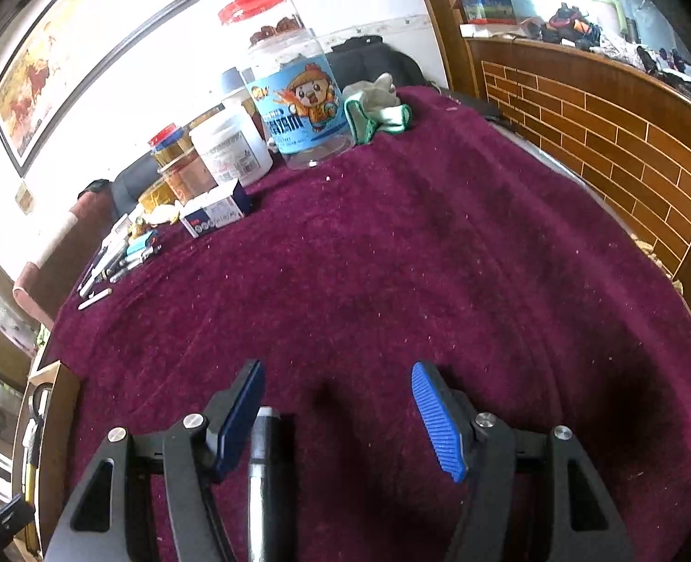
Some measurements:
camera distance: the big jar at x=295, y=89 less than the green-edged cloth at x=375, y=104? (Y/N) Y
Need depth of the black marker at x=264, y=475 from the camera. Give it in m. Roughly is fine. Approx. 0.10 m
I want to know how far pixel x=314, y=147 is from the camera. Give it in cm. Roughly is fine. Approx. 29 cm
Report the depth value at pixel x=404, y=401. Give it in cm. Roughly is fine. Approx. 12 cm
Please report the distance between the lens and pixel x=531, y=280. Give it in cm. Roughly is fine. Approx. 12 cm
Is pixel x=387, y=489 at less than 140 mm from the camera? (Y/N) Y
